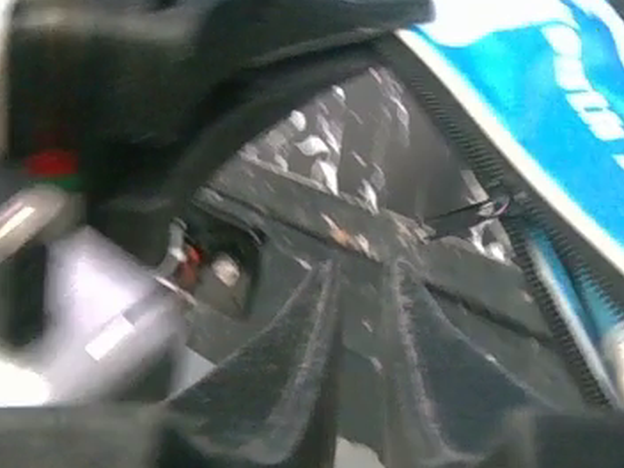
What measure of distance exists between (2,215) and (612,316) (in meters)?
0.149

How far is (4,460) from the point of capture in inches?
1.36

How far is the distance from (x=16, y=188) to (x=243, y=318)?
49.0cm

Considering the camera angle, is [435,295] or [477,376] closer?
[477,376]

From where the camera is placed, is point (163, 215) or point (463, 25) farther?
point (463, 25)

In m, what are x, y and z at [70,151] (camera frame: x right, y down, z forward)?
(-0.041, -0.014, 0.134)

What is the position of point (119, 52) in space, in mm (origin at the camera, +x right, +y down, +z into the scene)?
(-31, -30, 125)

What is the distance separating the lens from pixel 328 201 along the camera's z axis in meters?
0.517

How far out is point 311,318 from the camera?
11.3 cm

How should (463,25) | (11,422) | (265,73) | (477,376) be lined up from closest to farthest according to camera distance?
(11,422), (477,376), (265,73), (463,25)

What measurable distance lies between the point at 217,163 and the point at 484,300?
307 mm

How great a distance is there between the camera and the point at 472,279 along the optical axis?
1.488 feet

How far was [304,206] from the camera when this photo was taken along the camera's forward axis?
20.97 inches

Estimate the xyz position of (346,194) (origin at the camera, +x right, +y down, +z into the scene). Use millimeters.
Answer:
(24, -27, 505)

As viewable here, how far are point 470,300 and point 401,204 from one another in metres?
0.073

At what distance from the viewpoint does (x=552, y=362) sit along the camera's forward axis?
42.4cm

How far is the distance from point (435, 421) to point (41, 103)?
8.7cm

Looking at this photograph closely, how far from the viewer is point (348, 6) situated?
0.604ft

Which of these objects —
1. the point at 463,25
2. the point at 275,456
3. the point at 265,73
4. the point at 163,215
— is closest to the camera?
the point at 275,456

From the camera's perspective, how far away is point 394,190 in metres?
0.479

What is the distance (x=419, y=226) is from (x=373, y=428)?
136 millimetres

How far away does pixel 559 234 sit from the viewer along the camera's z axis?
0.187 m

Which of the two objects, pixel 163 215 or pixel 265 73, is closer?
pixel 163 215
